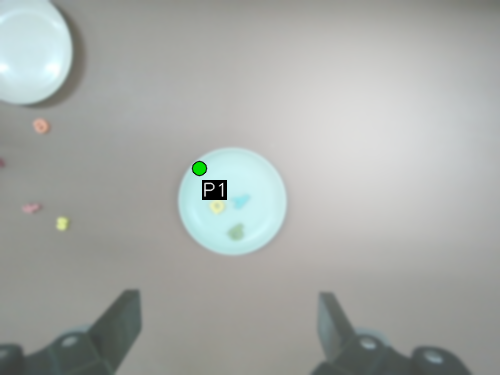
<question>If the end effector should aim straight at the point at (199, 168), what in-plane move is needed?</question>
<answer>I'd say 82 millimetres left and 51 millimetres up.</answer>
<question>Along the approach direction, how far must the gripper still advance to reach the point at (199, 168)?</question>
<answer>407 millimetres from the fingertips.</answer>
